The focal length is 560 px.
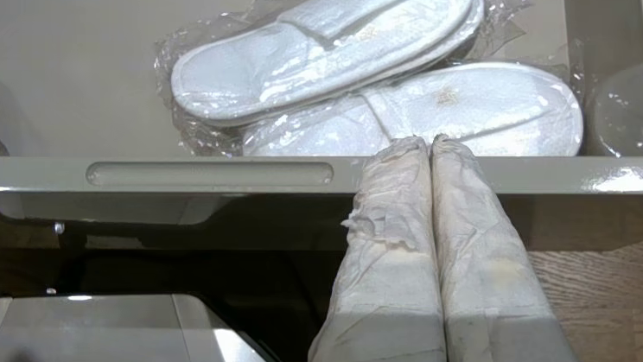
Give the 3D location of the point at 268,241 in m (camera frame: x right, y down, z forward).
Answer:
(-0.036, 0.043, 0.400)

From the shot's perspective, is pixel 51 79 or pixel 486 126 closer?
pixel 486 126

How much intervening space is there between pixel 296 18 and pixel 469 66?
0.502 ft

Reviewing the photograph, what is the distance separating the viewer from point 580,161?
26.0 centimetres

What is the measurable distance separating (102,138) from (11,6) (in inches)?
6.70

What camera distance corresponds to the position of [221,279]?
79.3cm

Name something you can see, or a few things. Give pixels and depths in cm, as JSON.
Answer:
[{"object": "slippers", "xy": [378, 63], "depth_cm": 45.1}, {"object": "open cabinet drawer", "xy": [541, 176], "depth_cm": 26.0}]

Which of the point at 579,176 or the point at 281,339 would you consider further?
the point at 281,339

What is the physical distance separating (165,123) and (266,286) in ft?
1.19

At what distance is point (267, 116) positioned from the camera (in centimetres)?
46.6

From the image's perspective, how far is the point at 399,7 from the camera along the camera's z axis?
458 millimetres

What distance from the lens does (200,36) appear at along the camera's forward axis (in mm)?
495

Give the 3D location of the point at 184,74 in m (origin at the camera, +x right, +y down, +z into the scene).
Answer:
(-0.111, -0.087, 0.476)

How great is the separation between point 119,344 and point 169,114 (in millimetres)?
266

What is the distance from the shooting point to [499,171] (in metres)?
0.26

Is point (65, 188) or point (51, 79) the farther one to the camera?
point (51, 79)

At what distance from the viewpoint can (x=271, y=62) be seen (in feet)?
1.54

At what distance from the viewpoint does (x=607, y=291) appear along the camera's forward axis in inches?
30.85
